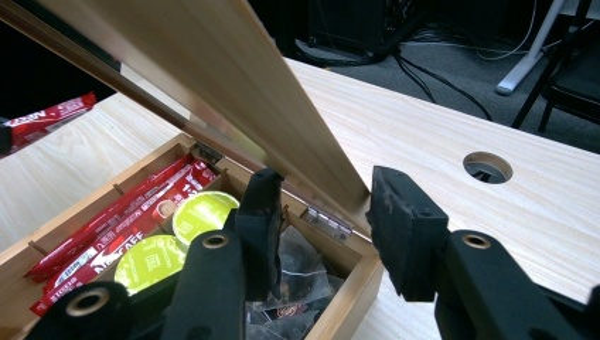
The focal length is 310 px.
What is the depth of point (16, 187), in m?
0.384
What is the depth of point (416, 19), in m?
1.879
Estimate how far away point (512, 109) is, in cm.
137.8
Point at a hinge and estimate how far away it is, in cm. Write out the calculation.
Pixel: (330, 224)
Edge pixels: (307, 211), (348, 236)
Size in the image = sqrt((348 - 307)**2 + (236 - 211)**2) = 48 px
Real size ~ 3.5 cm
Depth = focal length * real size / size in the image = 310 * 3.5 / 48 = 22.6 cm
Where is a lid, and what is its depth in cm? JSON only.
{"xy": [197, 46], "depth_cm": 4.4}
